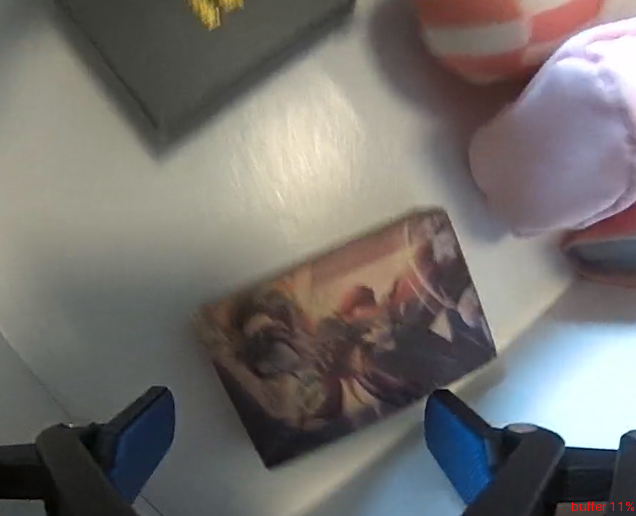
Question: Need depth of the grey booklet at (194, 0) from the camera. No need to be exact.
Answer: 16 cm

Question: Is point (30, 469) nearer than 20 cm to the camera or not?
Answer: yep

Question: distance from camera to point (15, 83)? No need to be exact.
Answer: 17 cm

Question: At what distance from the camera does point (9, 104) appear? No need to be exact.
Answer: 17 cm

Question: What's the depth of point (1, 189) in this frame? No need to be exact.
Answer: 17 cm

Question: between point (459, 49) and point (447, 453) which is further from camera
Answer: point (459, 49)

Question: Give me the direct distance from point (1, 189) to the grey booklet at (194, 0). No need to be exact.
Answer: 9 cm

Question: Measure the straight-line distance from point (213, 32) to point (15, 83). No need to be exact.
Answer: 8 cm

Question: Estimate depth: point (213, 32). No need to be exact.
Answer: 16 cm

